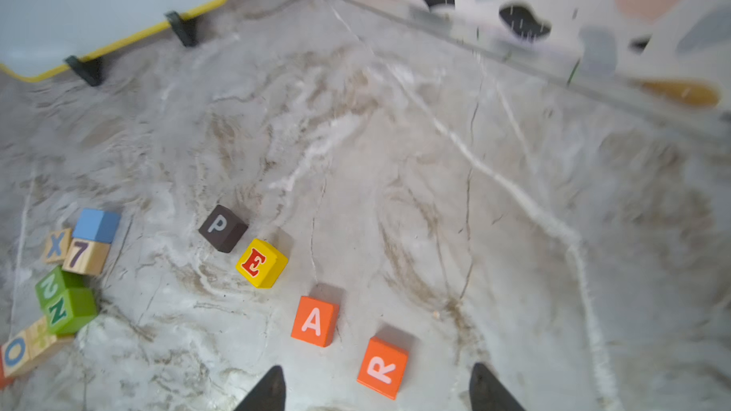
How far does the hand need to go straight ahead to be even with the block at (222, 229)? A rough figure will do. approximately 15 cm
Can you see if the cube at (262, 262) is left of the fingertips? yes
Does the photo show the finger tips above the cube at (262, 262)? no
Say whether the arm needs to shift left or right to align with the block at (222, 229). left
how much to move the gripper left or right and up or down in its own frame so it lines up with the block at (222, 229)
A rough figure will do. left: 14 cm, down: 2 cm
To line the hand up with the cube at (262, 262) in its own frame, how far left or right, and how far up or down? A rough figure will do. left: 10 cm, down: 4 cm
